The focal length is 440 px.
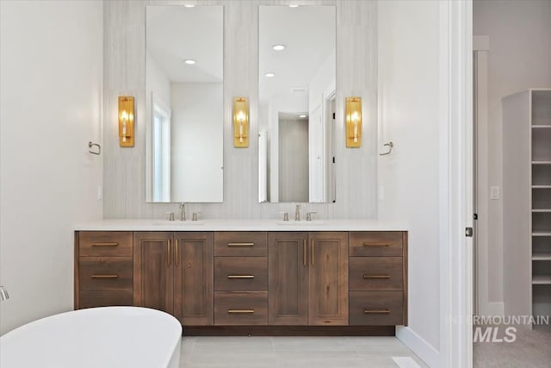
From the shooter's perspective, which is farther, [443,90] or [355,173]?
[355,173]

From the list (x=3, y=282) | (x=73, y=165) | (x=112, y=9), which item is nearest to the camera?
(x=3, y=282)

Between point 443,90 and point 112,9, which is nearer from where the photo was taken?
point 443,90

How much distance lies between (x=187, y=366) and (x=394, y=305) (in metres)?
1.49

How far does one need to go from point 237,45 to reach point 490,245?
2711mm

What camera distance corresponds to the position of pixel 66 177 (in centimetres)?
292

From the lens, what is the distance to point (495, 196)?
366 cm

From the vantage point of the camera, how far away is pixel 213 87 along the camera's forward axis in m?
3.72

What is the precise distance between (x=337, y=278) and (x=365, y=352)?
521 millimetres

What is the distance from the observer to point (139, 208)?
12.1ft

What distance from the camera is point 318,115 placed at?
374 centimetres

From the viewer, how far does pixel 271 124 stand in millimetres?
3746

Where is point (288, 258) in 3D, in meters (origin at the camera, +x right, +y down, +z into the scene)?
(0.10, 0.54, 3.17)

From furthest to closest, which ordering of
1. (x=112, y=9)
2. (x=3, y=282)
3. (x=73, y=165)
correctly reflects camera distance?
(x=112, y=9), (x=73, y=165), (x=3, y=282)

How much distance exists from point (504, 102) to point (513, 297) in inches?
62.9

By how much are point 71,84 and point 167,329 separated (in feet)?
6.08

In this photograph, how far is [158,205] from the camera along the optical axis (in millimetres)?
3719

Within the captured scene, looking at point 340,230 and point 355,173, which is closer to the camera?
point 340,230

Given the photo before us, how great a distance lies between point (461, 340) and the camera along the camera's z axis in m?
2.41

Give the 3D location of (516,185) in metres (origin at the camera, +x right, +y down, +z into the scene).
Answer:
(1.95, 0.01, 3.55)

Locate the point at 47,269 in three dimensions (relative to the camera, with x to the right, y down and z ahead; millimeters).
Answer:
(-1396, 522, 2689)

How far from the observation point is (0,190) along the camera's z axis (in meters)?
2.19

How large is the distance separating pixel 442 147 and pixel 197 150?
201cm
